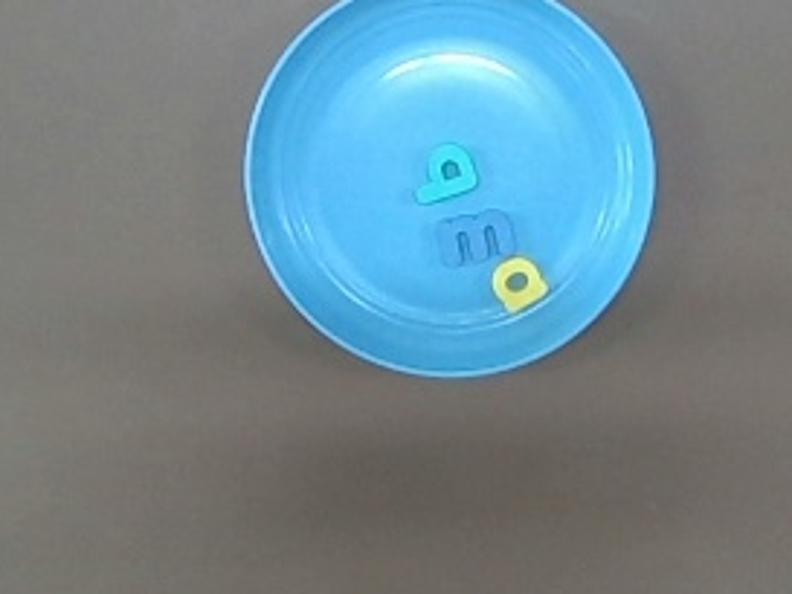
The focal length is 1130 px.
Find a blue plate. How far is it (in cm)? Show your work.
Location: (448, 157)
Edges: (248, 173), (654, 173)
Size in the image = 654 − 248 = 406 px
Real size ≈ 19.6 cm
Distance = focal length × real size / size in the image = 1130 × 19.6 / 406 = 54.6 cm
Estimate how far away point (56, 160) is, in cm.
56.5
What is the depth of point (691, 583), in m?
0.602
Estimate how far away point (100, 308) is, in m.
0.578
